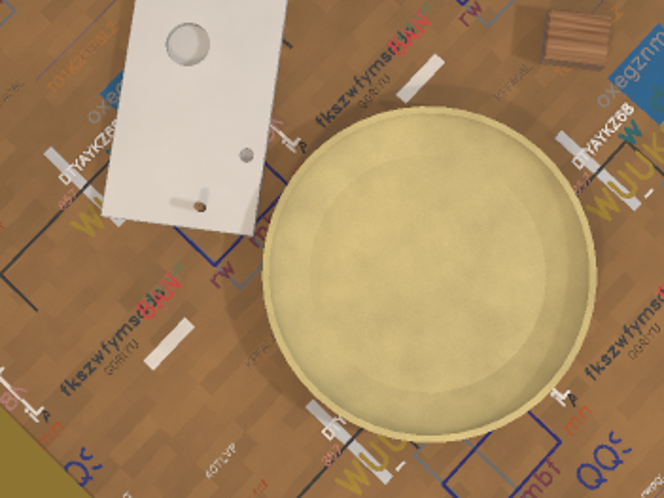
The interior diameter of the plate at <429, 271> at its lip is 177 mm.
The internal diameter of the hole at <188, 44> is 26 mm.
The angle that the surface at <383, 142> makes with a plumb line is 59°.
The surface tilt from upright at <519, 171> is 59°.
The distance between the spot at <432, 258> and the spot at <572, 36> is 149 mm.
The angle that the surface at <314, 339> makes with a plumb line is 62°.
